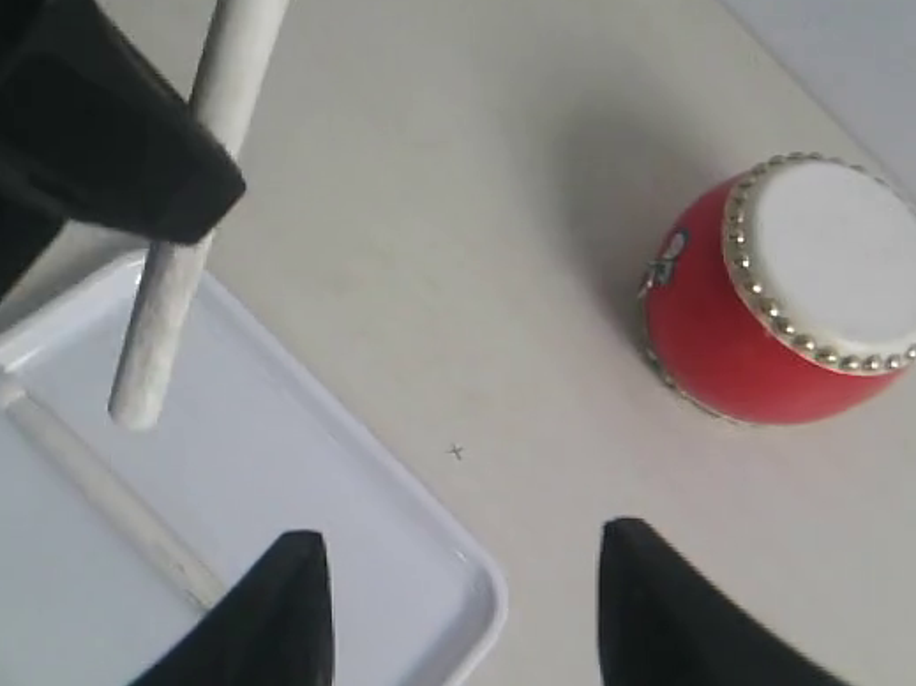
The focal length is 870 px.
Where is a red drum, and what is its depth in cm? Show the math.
Pixel: (791, 295)
Endpoints: (733, 178), (844, 408)
Span in pixels = √((844 - 733)² + (408 - 178)²) = 255 px
Physical span ≈ 12.9 cm
Distance from the camera = focal length · physical span / span in pixels = 870 · 12.9 / 255 = 44.0 cm
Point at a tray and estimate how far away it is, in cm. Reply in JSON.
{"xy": [18, 589], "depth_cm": 37.3}
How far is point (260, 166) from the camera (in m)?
0.481
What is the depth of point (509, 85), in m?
0.549
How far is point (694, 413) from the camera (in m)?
0.494
